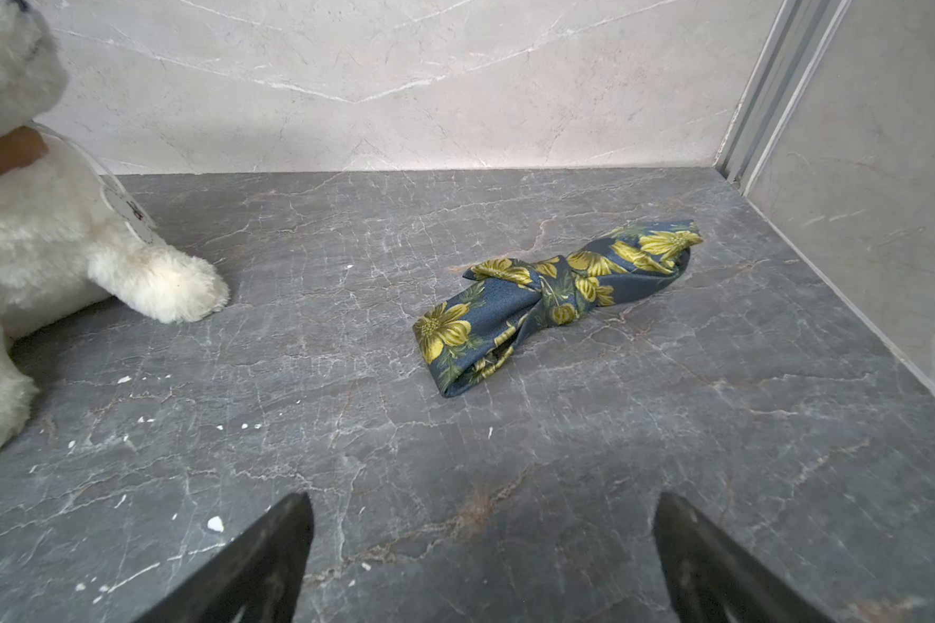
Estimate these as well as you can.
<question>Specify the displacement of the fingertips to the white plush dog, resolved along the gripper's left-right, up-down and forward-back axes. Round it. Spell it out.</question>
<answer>Left twenty-three centimetres; up two centimetres; forward thirteen centimetres</answer>
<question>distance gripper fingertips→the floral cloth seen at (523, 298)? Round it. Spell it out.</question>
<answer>Thirteen centimetres</answer>
